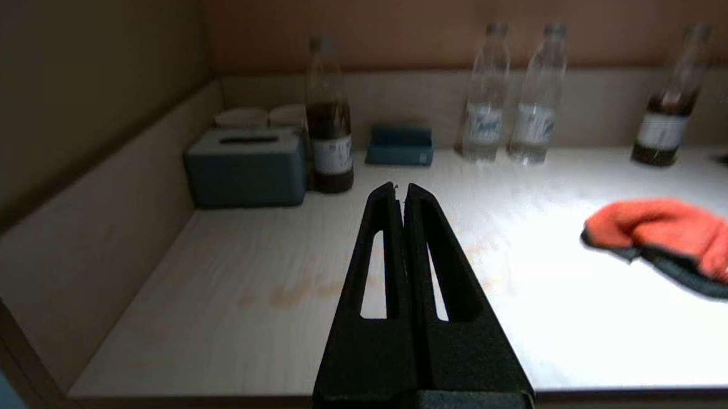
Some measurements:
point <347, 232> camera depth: 55.1 cm.
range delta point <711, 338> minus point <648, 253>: -9.3 cm.
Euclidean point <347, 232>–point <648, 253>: 36.7 cm.
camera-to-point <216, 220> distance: 58.3 cm.
